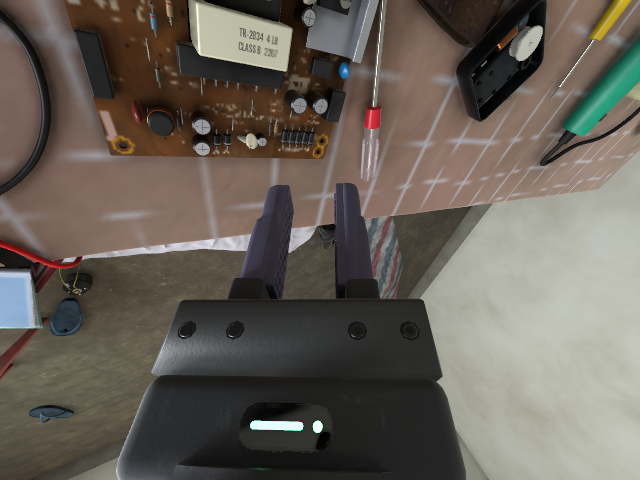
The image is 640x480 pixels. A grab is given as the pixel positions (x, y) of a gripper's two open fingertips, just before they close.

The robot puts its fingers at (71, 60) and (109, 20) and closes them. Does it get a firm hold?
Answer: No

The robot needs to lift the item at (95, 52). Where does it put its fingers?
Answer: [[43, 54], [143, 69]]

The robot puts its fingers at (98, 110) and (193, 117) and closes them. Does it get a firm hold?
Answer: No

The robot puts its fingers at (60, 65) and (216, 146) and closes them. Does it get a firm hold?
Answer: No

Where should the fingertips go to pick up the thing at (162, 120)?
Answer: [[150, 147], [155, 77]]

